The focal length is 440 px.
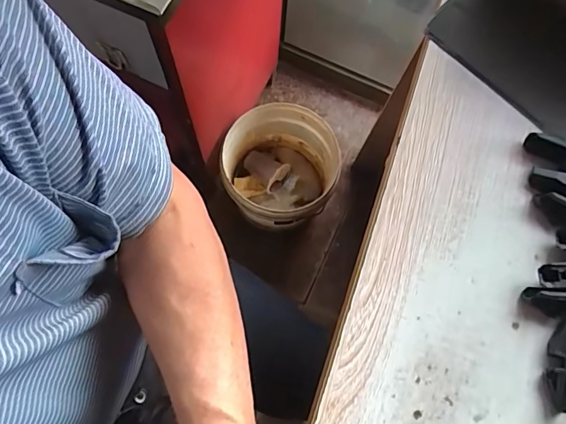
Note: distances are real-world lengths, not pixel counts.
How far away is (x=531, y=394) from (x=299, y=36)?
1.30m

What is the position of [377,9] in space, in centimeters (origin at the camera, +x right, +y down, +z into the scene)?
(25.4, -54.5, 117.8)

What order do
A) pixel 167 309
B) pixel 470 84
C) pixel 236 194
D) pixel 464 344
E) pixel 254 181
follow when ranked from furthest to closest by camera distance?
pixel 254 181 → pixel 236 194 → pixel 470 84 → pixel 464 344 → pixel 167 309

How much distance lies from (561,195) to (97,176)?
0.38 meters

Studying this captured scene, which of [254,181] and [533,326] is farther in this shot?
[254,181]

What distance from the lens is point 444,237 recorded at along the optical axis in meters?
0.40

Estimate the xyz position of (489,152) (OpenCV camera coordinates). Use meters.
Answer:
(0.201, -0.058, 0.429)

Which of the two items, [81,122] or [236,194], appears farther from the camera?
[236,194]

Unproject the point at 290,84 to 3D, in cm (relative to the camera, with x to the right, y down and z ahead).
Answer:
(2.2, -36.7, 125.6)

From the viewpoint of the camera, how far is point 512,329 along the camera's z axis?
0.38 metres

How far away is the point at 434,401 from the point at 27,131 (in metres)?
0.35

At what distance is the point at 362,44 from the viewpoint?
1.26 metres

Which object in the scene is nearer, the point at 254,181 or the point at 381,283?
the point at 381,283

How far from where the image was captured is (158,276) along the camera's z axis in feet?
1.05

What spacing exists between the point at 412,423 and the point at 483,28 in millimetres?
401

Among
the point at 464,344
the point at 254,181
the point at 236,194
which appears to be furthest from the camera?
the point at 254,181

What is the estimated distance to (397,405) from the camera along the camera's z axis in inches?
13.88

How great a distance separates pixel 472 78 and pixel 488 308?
22.8 cm

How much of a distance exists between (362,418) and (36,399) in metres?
0.24

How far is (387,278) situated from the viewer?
0.38m

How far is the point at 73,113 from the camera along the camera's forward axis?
9.91 inches

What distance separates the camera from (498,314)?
0.38 metres

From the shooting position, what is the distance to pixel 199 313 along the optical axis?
313mm
